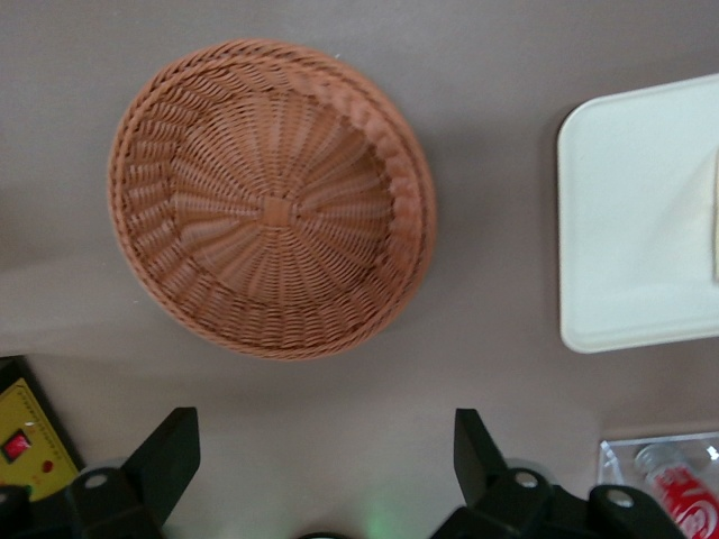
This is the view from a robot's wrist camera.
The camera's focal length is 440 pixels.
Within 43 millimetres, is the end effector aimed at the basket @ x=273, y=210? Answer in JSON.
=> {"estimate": false}
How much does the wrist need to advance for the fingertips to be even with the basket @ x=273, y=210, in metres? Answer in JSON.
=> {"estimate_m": 0.281}
